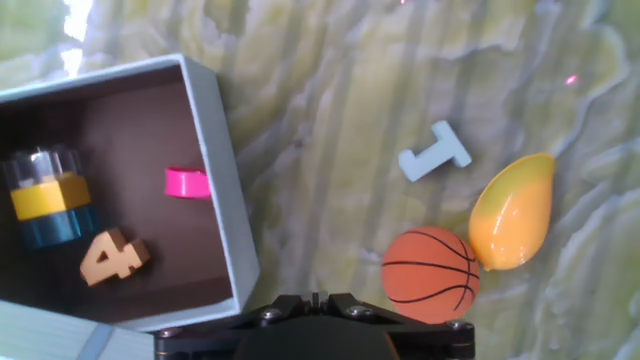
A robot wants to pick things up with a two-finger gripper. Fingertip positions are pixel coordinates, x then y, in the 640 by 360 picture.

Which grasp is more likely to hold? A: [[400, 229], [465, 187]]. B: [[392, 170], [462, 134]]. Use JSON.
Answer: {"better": "B", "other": "misses"}

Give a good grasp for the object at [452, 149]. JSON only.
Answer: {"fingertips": [[411, 128], [444, 181]]}

